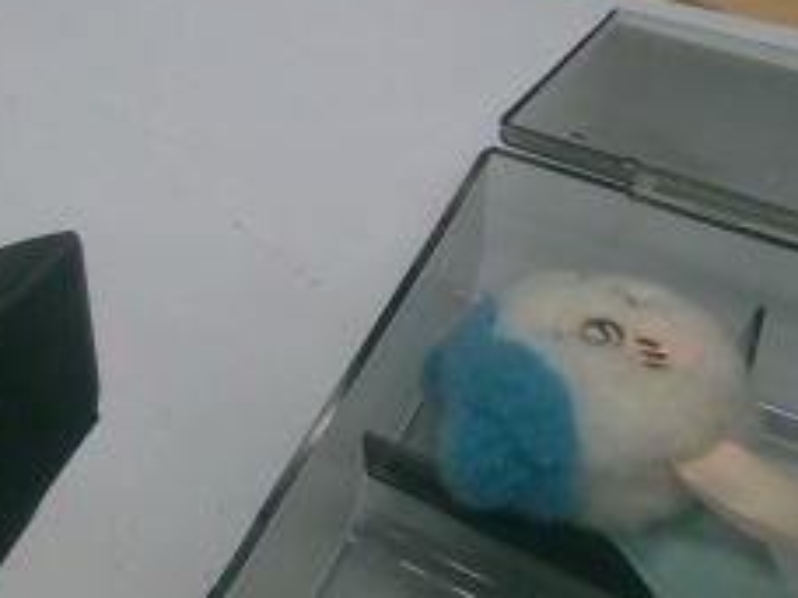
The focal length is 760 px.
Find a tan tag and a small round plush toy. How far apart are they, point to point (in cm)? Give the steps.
Tan tag: at (750, 494), depth ≈ 10.7 cm
Small round plush toy: at (586, 379), depth ≈ 11.9 cm
Difference across the image ≈ 2.5 cm
Depth difference = 11.9 − 10.7 = 1.2 cm
Total distance = √(difference across the image² + depth difference²) = √(2.5² + 1.2²) = 2.8 cm
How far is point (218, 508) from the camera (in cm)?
15.2
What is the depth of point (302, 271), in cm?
19.2
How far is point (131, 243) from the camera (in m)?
0.20
